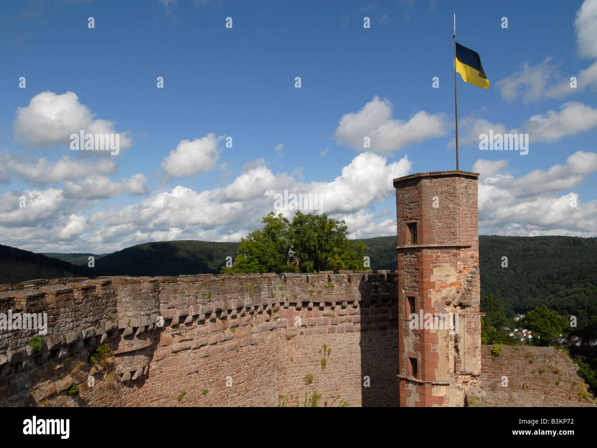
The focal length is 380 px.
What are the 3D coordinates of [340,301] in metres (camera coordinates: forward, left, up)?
(17.61, -1.96, -3.56)

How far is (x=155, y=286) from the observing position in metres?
12.4

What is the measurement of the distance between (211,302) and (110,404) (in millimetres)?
4548

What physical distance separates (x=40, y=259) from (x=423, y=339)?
47.4m

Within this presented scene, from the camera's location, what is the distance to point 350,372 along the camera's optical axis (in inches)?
704

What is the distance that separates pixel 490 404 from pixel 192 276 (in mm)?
12208

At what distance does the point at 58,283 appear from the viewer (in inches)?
424

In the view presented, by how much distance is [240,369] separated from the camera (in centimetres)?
1544

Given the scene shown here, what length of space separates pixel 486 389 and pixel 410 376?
11.1ft

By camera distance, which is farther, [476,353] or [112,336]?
[476,353]

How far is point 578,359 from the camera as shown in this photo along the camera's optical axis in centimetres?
5222

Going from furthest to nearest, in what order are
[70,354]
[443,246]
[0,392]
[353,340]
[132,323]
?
[353,340] > [443,246] > [132,323] > [70,354] > [0,392]

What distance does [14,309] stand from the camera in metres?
7.65

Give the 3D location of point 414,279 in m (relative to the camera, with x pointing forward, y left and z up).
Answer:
(14.29, -4.33, -2.08)

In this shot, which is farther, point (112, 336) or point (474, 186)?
point (474, 186)

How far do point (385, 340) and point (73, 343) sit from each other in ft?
43.9

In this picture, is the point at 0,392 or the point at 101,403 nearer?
the point at 0,392

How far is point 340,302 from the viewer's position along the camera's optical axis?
17.6 m

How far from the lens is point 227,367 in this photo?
1502 cm

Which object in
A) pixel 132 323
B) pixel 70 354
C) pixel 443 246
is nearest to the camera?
pixel 70 354

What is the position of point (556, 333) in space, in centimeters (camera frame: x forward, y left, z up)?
(5328, -3598, -1519)

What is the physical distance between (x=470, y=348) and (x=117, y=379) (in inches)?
469

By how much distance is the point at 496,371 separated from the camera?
16.1 meters
